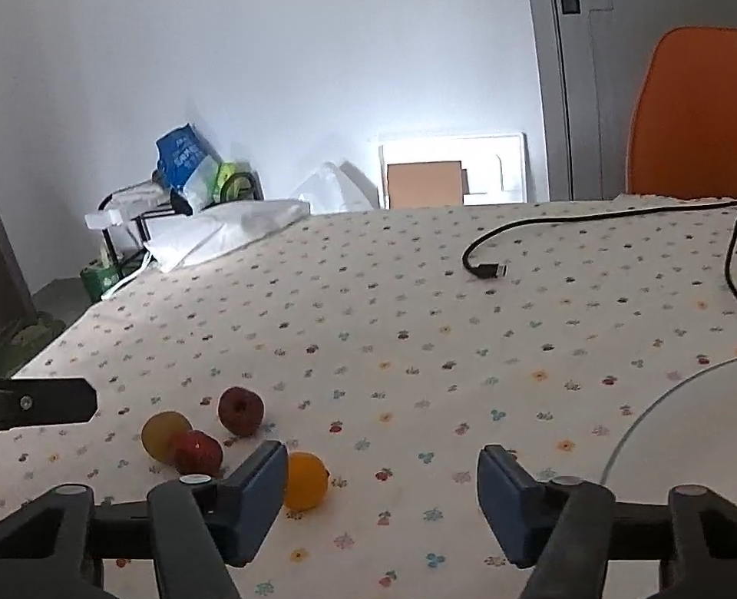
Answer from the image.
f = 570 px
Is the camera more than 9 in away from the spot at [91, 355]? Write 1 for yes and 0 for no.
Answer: 1
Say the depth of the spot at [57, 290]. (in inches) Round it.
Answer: 100 in
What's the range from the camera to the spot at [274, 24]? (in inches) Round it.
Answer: 67 in
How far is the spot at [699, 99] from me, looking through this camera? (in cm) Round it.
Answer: 57 cm
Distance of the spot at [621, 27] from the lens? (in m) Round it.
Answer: 1.37 m
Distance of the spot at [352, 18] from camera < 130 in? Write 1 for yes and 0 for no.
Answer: 1
